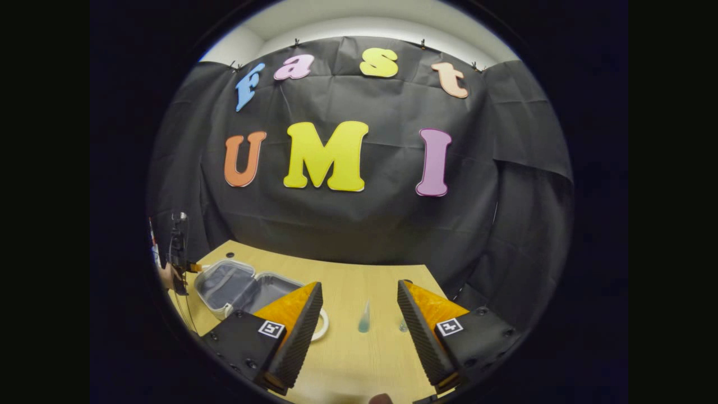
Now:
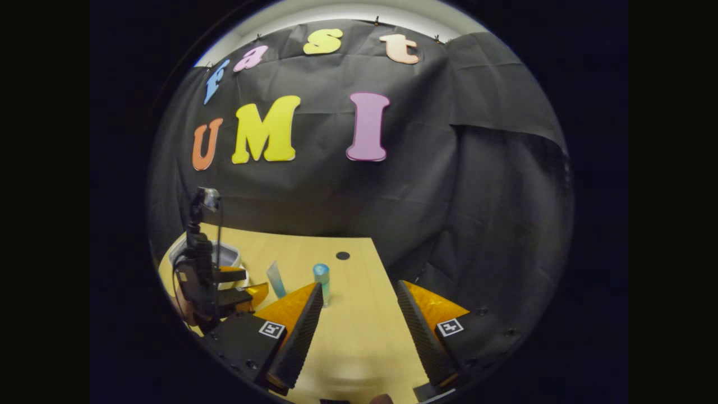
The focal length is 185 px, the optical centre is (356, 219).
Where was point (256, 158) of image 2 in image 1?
[316, 184]
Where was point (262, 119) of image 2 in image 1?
[324, 142]
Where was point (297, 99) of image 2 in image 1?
[365, 126]
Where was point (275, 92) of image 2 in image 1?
[335, 114]
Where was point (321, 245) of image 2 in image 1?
[382, 273]
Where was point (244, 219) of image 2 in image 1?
[297, 245]
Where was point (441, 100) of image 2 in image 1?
[487, 135]
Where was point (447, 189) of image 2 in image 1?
[489, 219]
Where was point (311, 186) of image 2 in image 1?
[374, 216]
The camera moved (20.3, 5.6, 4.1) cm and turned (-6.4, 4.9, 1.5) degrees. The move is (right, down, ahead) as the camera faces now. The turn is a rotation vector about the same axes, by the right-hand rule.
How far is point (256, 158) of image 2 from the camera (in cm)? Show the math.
In image 1: (316, 184)
Lens distortion: too large to triangulate
Estimated depth: about 69.0 cm
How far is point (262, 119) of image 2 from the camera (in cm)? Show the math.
In image 1: (324, 142)
Lens distortion: too large to triangulate
Estimated depth: about 61.8 cm
